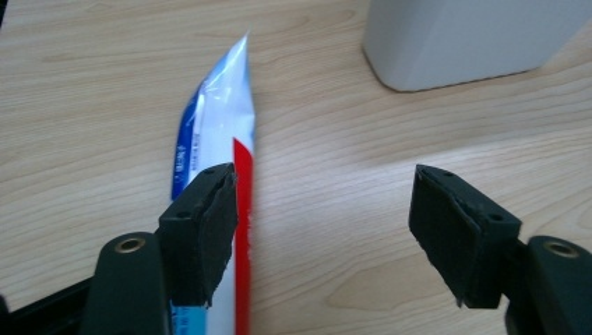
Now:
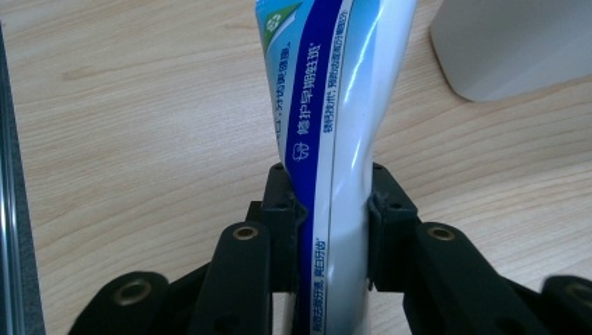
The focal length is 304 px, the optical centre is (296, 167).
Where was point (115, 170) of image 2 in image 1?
[67, 131]
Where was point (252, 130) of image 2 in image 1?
hidden
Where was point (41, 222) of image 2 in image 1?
out of view
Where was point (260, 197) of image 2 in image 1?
hidden
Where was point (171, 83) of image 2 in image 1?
[139, 68]
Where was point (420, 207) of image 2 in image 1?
[355, 171]
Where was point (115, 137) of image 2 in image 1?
[75, 105]
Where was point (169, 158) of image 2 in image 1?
[122, 123]
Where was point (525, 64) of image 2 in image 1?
[424, 38]
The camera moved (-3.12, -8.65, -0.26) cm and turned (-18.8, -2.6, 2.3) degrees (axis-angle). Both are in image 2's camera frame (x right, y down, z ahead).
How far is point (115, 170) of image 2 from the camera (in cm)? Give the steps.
Same point in image 1: (67, 131)
Lens distortion: small
Without the rotation = (67, 131) rotated by (18.8, 2.6, -2.3) degrees = (65, 35)
Parallax in y = 35 - 170 = -135 px
Pixels from centre = 35 - 167 = -132 px
Depth = (focal length * move down - pixels from centre * move ahead) / parallax = (304 * (-8.65) - (-132) * (-0.26)) / (-135) = (-2629.6 - 34.32) / (-135) = -2663.92 / (-135) = 19.7 cm
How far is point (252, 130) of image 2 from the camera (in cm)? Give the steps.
Same point in image 1: hidden, so can't triangulate
Depth: about 19.8 cm
